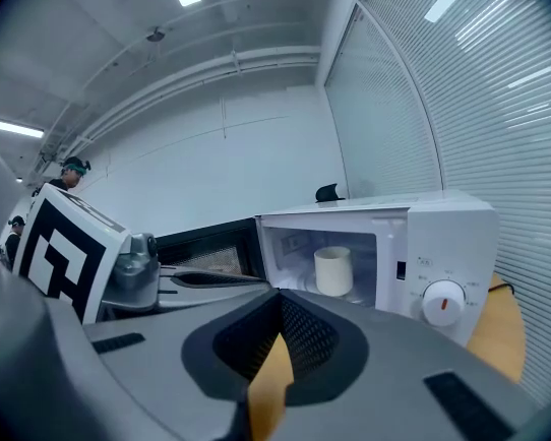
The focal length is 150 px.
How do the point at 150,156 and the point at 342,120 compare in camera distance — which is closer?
the point at 342,120

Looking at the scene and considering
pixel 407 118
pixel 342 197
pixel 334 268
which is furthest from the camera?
pixel 342 197

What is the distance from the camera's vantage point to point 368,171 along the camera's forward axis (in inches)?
47.99

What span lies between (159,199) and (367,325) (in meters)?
2.76

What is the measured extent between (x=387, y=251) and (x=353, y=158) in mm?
1611

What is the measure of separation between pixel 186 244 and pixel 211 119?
7.867 ft

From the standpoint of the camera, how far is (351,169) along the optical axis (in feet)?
5.12

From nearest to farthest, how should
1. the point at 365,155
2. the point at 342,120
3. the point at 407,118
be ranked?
the point at 407,118 → the point at 365,155 → the point at 342,120

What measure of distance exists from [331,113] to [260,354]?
2268 mm

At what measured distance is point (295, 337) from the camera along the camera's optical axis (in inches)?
3.27

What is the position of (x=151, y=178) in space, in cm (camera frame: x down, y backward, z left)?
(-67.3, -205.3, 199.5)

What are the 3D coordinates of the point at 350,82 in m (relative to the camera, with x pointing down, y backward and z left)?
(-1.291, -1.053, -0.693)

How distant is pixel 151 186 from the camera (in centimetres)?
206.0

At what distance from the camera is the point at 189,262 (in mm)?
324

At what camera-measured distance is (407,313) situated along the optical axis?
12.4 centimetres

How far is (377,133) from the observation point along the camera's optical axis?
0.95 meters

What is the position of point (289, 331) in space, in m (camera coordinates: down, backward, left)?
(0.074, -0.089, -0.009)

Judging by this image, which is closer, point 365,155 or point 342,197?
point 365,155

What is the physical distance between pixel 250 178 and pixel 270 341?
2024mm

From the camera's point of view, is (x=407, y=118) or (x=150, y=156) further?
(x=150, y=156)

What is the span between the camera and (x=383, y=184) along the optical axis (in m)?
1.04

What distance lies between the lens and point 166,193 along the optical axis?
6.733 ft

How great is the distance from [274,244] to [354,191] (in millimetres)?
1505
